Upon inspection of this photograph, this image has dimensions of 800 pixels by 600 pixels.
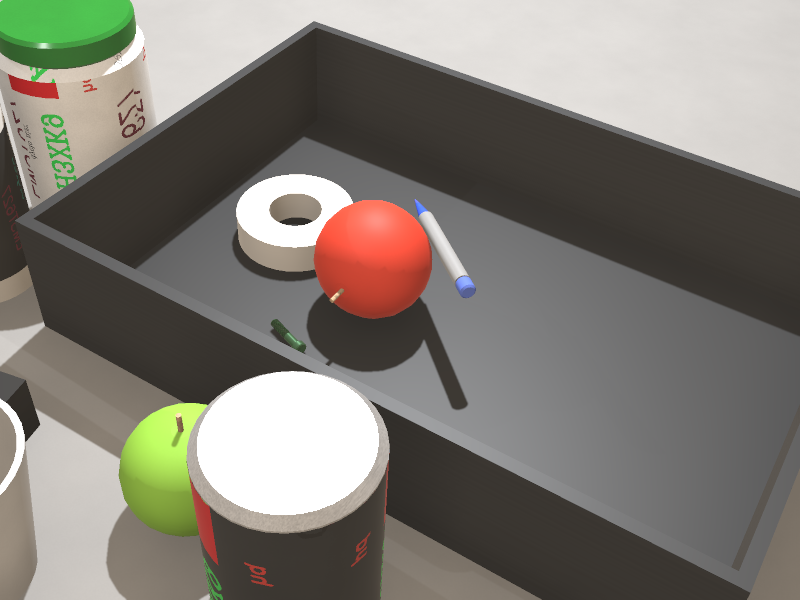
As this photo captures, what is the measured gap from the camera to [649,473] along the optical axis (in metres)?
0.487

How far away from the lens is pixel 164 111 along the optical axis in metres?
0.708

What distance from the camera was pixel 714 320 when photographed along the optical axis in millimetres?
569

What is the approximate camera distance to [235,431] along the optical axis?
0.359 m

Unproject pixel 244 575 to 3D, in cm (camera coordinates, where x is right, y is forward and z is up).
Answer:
(-5.7, 35.8, -10.1)

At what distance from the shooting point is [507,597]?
0.437 m

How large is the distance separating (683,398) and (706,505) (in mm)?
68

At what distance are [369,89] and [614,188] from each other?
0.587 feet

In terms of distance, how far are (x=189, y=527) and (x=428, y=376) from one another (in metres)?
0.158

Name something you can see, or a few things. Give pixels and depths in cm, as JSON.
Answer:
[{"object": "can", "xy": [290, 490], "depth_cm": 34.1}, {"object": "jar", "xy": [72, 86], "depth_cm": 51.3}]

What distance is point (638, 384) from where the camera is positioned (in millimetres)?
530

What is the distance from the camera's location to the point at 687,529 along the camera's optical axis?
46.4 centimetres

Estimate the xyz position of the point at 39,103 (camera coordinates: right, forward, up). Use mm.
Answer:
(-191, 519, 104)

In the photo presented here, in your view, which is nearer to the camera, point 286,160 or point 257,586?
point 257,586

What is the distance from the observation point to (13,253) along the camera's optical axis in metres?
0.546

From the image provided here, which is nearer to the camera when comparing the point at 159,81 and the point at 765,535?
the point at 765,535

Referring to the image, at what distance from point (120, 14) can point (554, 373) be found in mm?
303

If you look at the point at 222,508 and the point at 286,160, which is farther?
the point at 286,160
